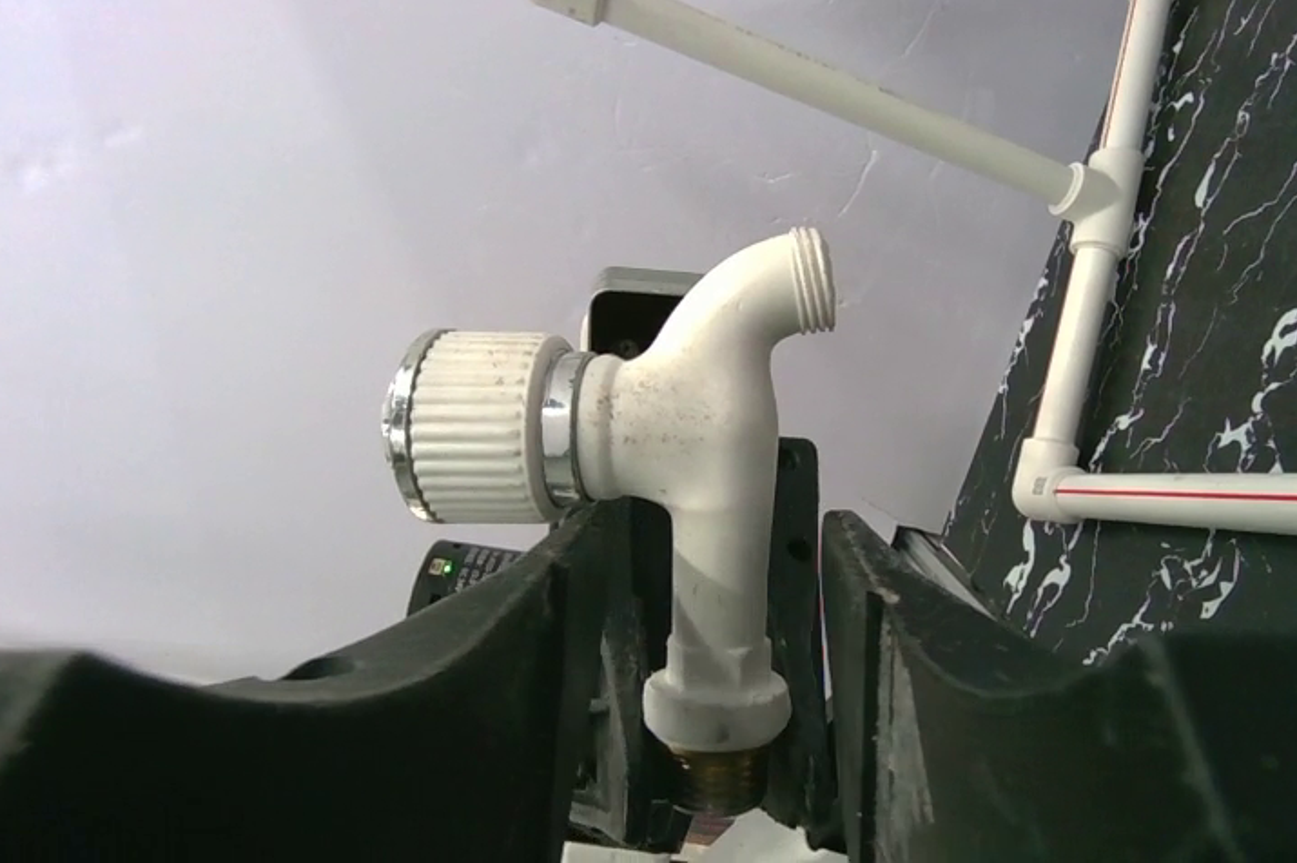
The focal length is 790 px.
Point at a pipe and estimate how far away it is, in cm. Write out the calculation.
Location: (675, 408)
Edge pixels: (662, 738), (716, 267)
Size in pixels = sqrt((716 - 662)^2 + (738 - 267)^2) = 474 px
Actual size ≈ 8.6 cm
Distance = focal length * actual size / size in pixels = 790 * 8.6 / 474 = 14.3 cm
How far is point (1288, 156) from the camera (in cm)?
38.7
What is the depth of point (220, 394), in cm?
59.4
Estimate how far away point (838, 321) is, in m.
0.648
